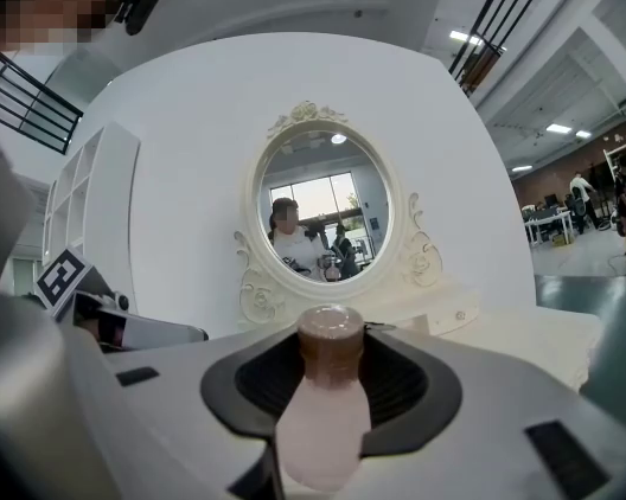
> Give me the depth of point (195,165). Report lengths in centimetres.
60.6
> distance camera point (300,142)
Report lengths in centimetres.
60.3
> How far into the scene is point (236,263), counting from the camera, in centimetres?
57.1
> If I'm looking through this camera, how far away is point (385,280), in centimetres?
52.3
> Camera distance of point (471,236), in centimetres?
49.8
> If I'm looking through this camera, how far away is point (484,231), in centimetres?
49.7
